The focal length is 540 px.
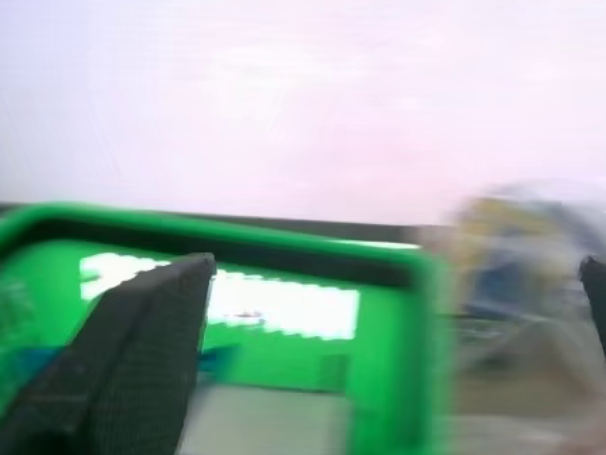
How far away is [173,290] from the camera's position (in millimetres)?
84

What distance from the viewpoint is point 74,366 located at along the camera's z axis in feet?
0.213

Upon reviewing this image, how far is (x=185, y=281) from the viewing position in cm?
9.0

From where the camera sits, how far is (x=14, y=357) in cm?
28.5

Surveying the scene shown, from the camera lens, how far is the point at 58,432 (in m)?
0.058

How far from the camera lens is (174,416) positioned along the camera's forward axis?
8.2cm

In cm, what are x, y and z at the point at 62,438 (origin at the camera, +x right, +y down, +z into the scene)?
(-2.6, 2.3, 5.8)

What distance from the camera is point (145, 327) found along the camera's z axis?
0.071m

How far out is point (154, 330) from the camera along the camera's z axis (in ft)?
0.245

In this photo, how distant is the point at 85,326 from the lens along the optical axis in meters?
0.071
